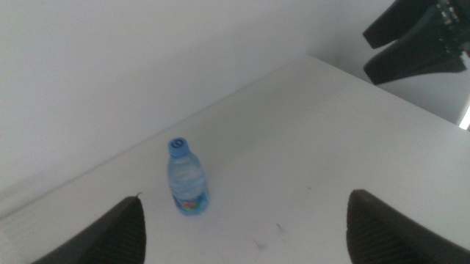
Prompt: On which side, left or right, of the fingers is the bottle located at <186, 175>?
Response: Left.

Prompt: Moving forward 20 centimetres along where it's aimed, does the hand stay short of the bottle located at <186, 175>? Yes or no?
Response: Yes.

